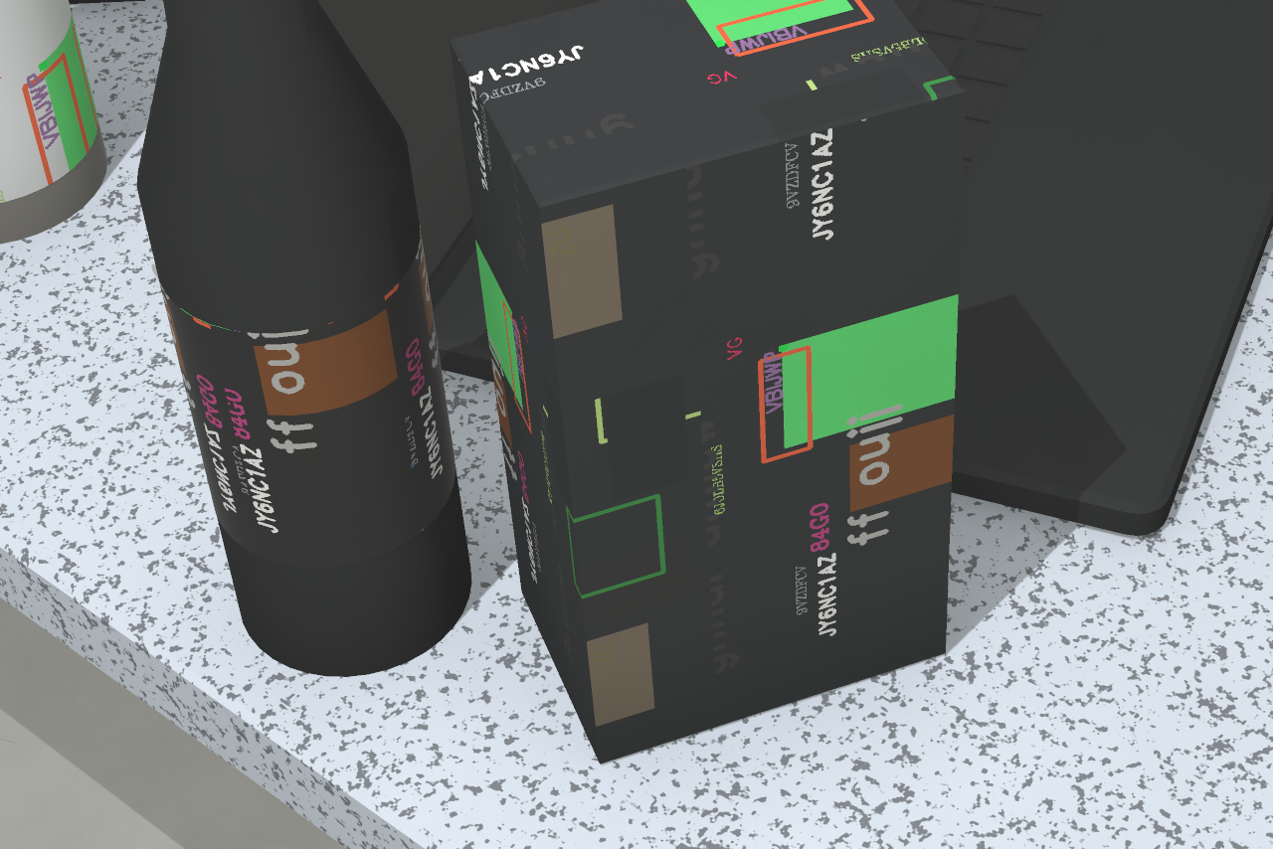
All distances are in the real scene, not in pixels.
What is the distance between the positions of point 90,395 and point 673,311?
253 millimetres

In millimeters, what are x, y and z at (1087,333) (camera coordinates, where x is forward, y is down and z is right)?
(709, -25, 122)

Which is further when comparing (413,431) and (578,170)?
(413,431)

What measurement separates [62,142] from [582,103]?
293 millimetres

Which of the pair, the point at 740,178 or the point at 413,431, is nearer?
the point at 740,178

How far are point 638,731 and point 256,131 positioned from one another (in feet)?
0.571

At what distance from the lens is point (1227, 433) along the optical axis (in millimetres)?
695

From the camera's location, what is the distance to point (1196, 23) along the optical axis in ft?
2.650

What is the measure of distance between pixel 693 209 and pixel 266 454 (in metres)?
0.133

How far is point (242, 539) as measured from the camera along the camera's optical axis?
0.628m

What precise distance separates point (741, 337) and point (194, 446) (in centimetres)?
22.0

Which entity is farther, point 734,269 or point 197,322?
point 197,322

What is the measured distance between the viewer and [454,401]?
0.722m

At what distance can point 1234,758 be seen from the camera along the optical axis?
617mm

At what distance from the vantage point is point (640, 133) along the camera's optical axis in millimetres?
521

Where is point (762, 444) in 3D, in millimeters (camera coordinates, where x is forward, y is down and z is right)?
(573, 4, 28)

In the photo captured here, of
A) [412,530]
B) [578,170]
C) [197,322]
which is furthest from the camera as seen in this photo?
[412,530]

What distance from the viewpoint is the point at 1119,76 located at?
2.594 ft

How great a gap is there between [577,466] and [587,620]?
4.9 centimetres

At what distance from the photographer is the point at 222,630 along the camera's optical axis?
665 mm

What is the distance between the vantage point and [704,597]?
60.0 centimetres

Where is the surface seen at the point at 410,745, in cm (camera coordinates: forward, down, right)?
(63.5, 7.8, -5.5)

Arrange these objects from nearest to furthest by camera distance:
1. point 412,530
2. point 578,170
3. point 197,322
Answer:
point 578,170
point 197,322
point 412,530
